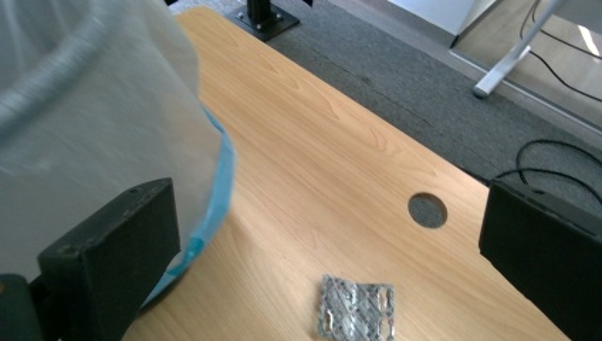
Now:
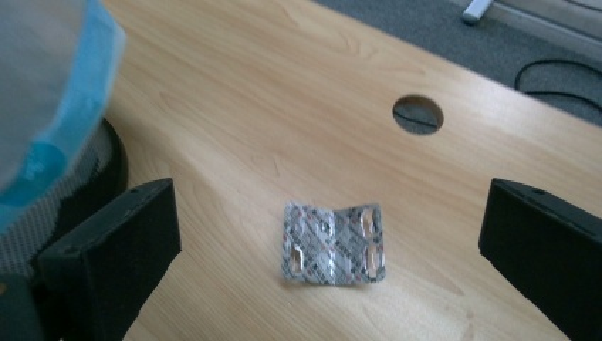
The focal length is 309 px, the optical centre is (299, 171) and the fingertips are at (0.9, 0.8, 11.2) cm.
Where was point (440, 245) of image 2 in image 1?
[436, 322]
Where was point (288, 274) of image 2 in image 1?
[321, 332]
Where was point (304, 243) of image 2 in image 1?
[334, 308]
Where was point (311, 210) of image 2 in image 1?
[341, 282]
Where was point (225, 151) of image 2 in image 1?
[275, 221]
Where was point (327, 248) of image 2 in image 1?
[349, 313]
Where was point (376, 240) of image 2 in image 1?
[389, 314]
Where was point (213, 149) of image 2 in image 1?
[266, 219]
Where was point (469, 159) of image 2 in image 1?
[464, 254]
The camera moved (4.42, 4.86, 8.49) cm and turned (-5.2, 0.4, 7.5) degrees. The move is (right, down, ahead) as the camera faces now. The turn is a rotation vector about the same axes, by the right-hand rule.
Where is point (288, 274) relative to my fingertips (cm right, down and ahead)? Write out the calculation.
Match in image 1: (321, 332)
Lens distortion: small
With the camera's turn undone = (321, 332) rotated by (5.2, -0.4, -7.5) degrees = (336, 294)
Shift in x = 336 - 288 = 48 px
Pixels from centre = 336 - 299 = 37 px
Depth = (focal length * move right - pixels from centre * move ahead) / shift = (309 * 4.42 - 37 * 8.49) / 48 = (1365.78 - 314.13) / 48 = 1051.65 / 48 = 21.9 cm
Right of the camera = (x - centre x) * depth / focal length = (288 - 299) * 21.9 / 309 = -0.8 cm
Down from the camera = (y - centre y) * depth / focal length = (274 - 171) * 21.9 / 309 = 7.3 cm
From the fingertips = (right, down, depth) - fingertips = (-0.8, 7.3, 21.9) - (0.9, 0.8, 11.2) = (-1.7, 6.5, 10.7) cm
Is that point where the fingertips would close? no
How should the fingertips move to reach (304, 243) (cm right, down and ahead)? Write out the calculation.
Match in image 1: (334, 308)
Lens distortion: small
With the camera's turn undone = (334, 308) rotated by (5.2, -0.4, -7.5) degrees = (346, 270)
Shift in x = 346 - 304 = 42 px
Pixels from centre = 346 - 299 = 47 px
Depth = (focal length * move right - pixels from centre * move ahead) / shift = (309 * 4.42 - 47 * 8.49) / 42 = (1365.78 - 399.03) / 42 = 966.75 / 42 = 23.0 cm
Right of the camera = (x - centre x) * depth / focal length = (304 - 299) * 23.0 / 309 = 0.4 cm
Down from the camera = (y - centre y) * depth / focal length = (243 - 171) * 23.0 / 309 = 5.4 cm
From the fingertips = (right, down, depth) - fingertips = (0.4, 5.4, 23.0) - (0.9, 0.8, 11.2) = (-0.5, 4.6, 11.8) cm
Is that point where the fingertips would close? no
